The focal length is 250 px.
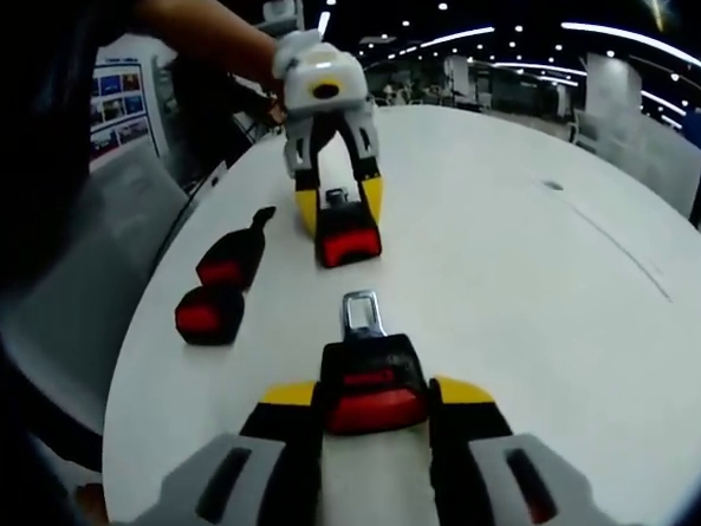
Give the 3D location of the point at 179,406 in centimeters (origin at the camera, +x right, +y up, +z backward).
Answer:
(-12.4, -9.8, -12.3)

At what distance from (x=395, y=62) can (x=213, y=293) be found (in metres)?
6.766

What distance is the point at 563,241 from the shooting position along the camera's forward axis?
195 millimetres

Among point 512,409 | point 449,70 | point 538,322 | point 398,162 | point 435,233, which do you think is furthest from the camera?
point 449,70

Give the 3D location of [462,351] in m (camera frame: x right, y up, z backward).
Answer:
(0.068, -0.054, -0.134)

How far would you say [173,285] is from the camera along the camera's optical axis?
9.13 inches

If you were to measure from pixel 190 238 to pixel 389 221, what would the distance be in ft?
0.927

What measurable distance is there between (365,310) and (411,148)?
0.446 m

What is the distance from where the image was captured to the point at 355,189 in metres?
0.338

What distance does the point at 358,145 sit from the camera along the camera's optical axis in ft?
0.732

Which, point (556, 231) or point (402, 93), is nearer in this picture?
point (556, 231)

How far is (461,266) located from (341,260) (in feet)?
0.327

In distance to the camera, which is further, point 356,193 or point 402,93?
point 402,93

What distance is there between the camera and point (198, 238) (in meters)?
0.309

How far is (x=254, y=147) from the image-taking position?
0.846 m

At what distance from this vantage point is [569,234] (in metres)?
0.203

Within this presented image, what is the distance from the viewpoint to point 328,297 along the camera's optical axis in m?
0.187

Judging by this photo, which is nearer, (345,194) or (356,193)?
(345,194)

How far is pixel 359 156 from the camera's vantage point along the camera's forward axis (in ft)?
0.736

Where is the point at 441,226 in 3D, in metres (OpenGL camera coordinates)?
(0.092, 0.038, -0.240)

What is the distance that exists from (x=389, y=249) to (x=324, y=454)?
0.170 meters

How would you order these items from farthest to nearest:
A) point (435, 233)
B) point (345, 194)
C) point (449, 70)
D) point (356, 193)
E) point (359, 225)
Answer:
point (449, 70) > point (356, 193) > point (345, 194) > point (435, 233) > point (359, 225)

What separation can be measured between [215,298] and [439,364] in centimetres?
15.4
